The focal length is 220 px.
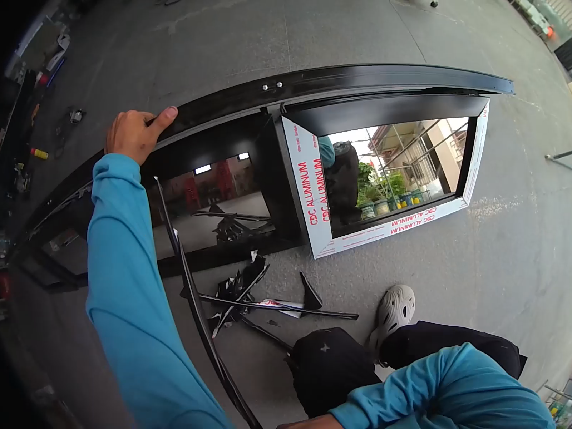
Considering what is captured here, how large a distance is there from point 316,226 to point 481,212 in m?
0.66

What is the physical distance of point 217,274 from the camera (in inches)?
23.10

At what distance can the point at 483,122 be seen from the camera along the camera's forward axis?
0.37 meters

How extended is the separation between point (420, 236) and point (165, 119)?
0.71 meters

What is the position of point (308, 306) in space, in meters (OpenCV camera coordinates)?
(0.060, 0.266, 0.598)

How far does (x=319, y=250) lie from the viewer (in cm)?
55.6

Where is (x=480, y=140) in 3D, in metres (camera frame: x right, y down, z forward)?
(0.527, -0.208, 0.405)

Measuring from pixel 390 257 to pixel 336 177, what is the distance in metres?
0.33

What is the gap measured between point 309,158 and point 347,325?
503mm

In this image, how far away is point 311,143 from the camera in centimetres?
38.6

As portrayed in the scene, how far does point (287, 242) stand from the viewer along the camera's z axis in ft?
2.00

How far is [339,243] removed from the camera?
0.56 metres

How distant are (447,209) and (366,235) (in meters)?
0.29

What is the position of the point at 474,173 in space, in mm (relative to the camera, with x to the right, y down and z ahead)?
(554, -124, 470)

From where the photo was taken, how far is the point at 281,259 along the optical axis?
0.63 meters

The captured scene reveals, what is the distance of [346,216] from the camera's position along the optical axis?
2.811ft

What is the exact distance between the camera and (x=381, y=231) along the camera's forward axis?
55.6 cm
